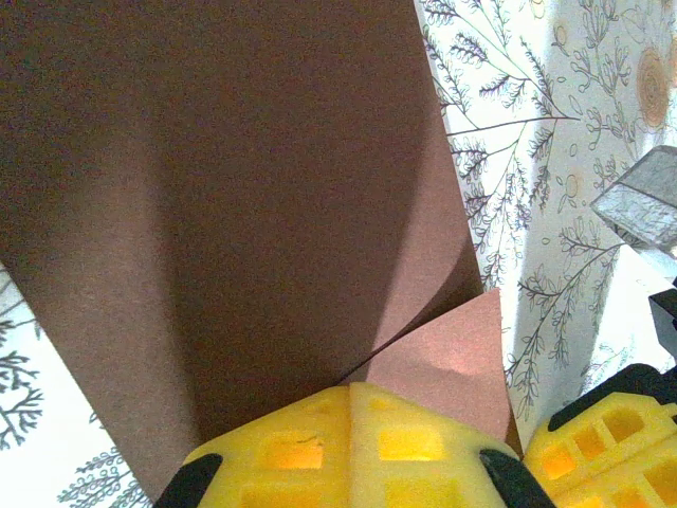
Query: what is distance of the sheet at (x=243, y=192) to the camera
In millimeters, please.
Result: 81 mm.
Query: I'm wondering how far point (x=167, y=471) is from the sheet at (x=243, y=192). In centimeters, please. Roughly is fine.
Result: 5 cm.
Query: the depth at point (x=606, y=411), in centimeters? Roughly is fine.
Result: 13 cm.
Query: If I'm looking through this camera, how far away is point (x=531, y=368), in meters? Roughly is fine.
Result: 0.14 m.
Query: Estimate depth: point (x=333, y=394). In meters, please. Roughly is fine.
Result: 0.08 m.
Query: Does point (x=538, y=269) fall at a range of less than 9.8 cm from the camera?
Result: No.
